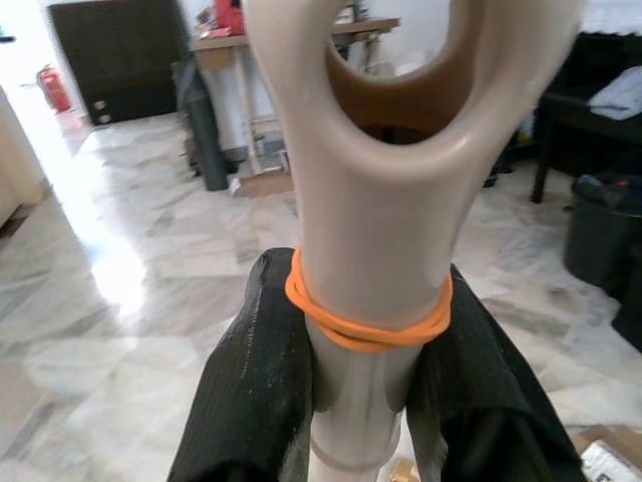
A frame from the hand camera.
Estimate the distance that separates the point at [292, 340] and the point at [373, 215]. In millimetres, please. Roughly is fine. 24
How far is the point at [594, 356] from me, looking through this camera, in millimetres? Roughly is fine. 991
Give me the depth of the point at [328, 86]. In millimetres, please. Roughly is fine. 58
